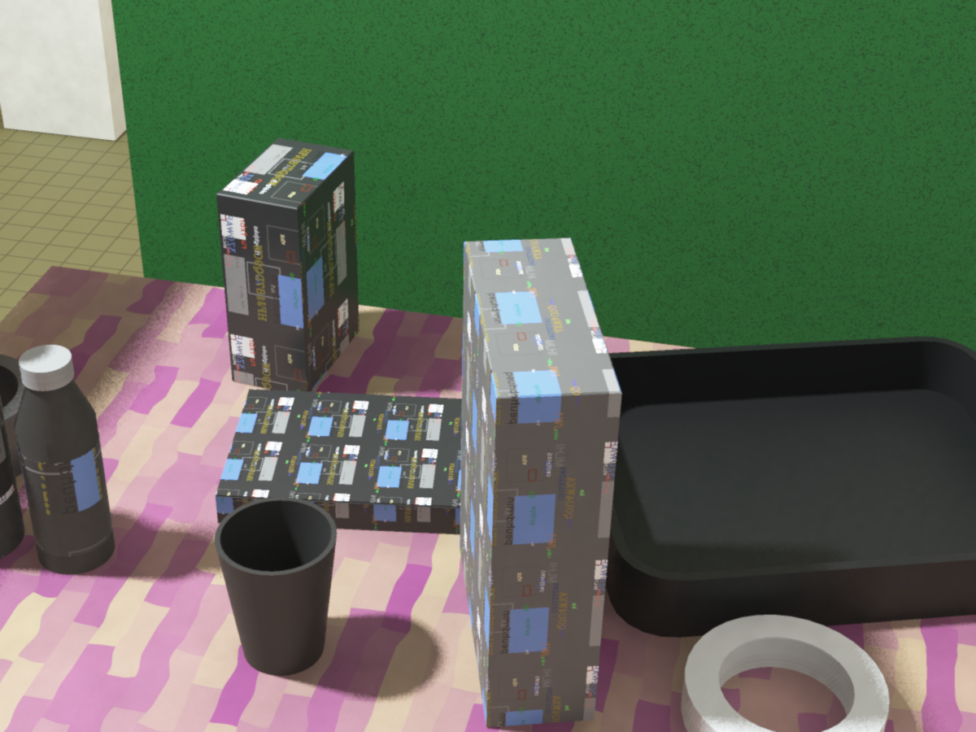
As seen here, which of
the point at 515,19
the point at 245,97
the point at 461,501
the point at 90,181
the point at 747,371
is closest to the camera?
the point at 461,501

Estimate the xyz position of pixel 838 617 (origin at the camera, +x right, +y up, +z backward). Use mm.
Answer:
(215, -154, -933)

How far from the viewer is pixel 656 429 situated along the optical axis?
3.608ft

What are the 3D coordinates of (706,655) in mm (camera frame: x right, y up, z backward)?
(126, -166, -878)

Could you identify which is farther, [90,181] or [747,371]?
[90,181]

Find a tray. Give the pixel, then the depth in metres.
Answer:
[795,484], 1.049 metres

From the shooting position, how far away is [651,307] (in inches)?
55.58

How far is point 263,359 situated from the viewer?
112.3cm

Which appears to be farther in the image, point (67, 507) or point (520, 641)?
point (67, 507)

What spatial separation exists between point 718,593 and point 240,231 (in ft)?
1.370

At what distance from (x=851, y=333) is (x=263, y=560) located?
2.238 ft

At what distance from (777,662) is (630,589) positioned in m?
0.096

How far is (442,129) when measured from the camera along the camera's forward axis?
1357 mm

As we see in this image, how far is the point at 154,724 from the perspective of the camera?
85.7cm

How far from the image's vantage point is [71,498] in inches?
36.54

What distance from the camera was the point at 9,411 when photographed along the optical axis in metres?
1.023

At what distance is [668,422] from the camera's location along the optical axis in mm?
1107

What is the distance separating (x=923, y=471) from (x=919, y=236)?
1.057ft
